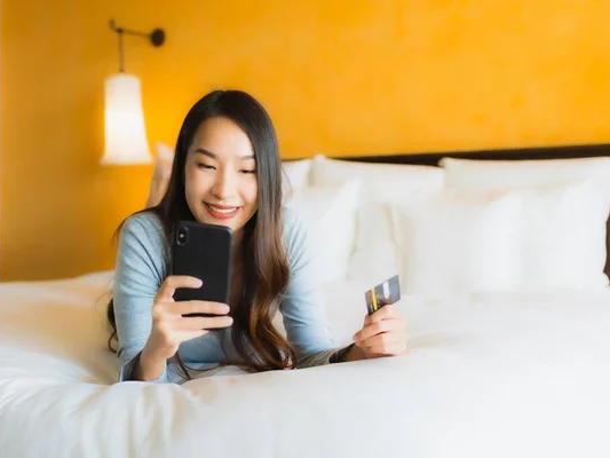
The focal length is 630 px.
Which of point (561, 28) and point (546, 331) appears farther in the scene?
point (561, 28)

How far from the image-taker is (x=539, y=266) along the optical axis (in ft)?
5.91

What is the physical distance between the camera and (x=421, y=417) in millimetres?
817

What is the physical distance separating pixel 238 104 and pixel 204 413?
0.55m

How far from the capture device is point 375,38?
252 centimetres

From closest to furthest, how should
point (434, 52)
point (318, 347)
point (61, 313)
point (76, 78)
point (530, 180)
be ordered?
point (318, 347)
point (61, 313)
point (530, 180)
point (434, 52)
point (76, 78)

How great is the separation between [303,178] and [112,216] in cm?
138

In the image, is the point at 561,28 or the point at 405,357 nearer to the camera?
the point at 405,357

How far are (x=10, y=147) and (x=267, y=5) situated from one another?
6.17 feet

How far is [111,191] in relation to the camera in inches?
131

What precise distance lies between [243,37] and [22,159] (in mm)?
1644

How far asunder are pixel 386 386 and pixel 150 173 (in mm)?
2560

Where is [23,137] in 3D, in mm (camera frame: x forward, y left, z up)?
(3663, 1637, 529)

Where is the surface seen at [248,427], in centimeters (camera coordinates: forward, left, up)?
(75, 7, -24)

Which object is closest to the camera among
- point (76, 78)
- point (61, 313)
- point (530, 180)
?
point (61, 313)

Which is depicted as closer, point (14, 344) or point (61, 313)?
point (14, 344)

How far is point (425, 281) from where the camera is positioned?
1.83 meters

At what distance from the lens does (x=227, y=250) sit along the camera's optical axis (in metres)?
0.90

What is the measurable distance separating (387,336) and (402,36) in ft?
5.67

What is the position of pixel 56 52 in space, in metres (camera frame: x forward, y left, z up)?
(3.52, 1.39, 0.99)

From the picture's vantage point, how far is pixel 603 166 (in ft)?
6.30

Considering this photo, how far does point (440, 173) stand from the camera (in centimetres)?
218

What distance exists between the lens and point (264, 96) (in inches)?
111
